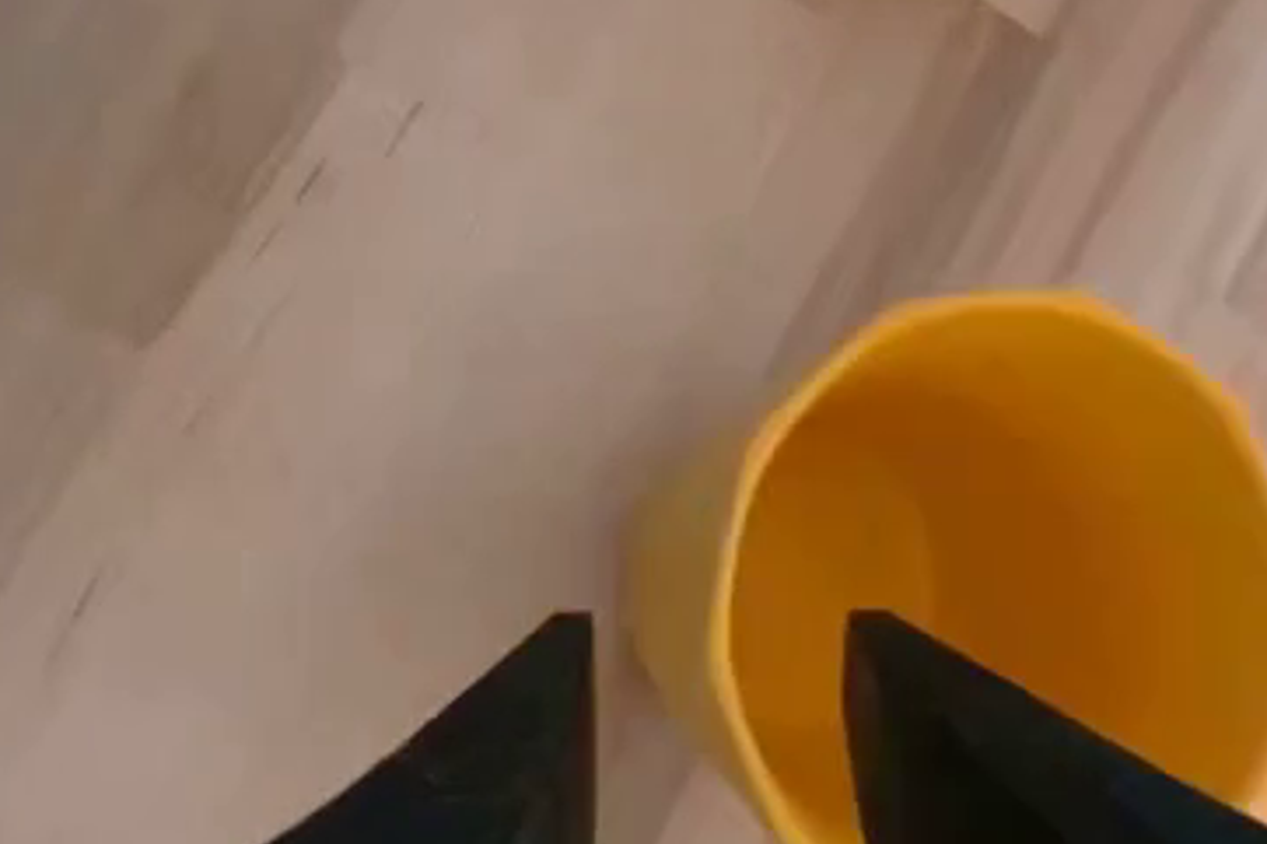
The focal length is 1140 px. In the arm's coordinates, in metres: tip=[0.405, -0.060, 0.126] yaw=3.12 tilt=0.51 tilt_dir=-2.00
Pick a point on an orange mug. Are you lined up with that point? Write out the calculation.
Orange mug: pixel (1013, 579)
Spot straight below the gripper: (541, 611)
Error right in the image ~ 0.089 m
Error up in the image ~ 0.007 m
Image right, in the arm's axes = (cos(yaw), sin(yaw)) = (cos(3.12), sin(3.12)) = (-1.000, 0.022)
Image up, in the arm's axes = (-sin(yaw), cos(yaw)) = (-0.022, -1.000)
Move = error right * image right + error up * image up = 0.089 * (-1.000, 0.022) + 0.007 * (-0.022, -1.000) = (-0.089, -0.005) m
New position = tip + move = (0.405, -0.060) + (-0.089, -0.005) = (0.316, -0.065) m
Distance to move = sqrt((-0.089)**2 + (-0.005)**2) = 0.089 m
Lined up (within 0.02 m)? 0.089 >= 0.02, so no
